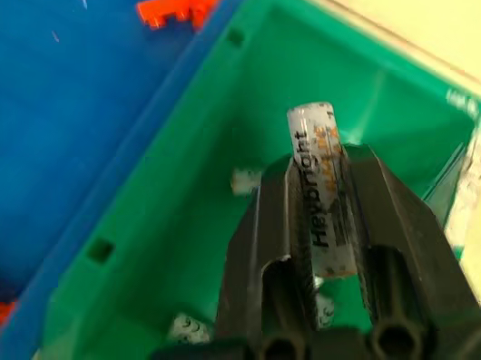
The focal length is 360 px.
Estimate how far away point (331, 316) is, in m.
0.174
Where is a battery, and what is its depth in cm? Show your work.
Position in the image: (318, 149)
Edges: (310, 103), (336, 277)
Size in the image = sqrt((336 - 310)**2 + (277 - 103)**2) = 176 px
Actual size ~ 4.6 cm
Depth = focal length * actual size / size in the image = 360 * 4.6 / 176 = 9.4 cm
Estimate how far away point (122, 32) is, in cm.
20.3
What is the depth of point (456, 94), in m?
0.159
